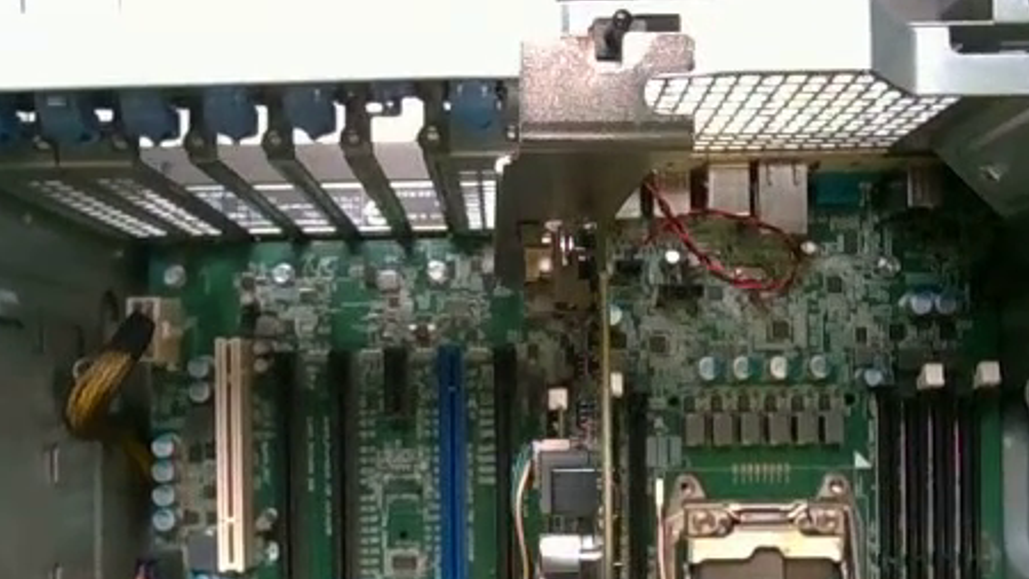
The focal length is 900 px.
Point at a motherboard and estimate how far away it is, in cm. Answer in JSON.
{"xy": [373, 445], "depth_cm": 34.4}
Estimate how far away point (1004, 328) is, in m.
0.333
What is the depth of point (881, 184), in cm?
33.1
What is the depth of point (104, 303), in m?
0.325
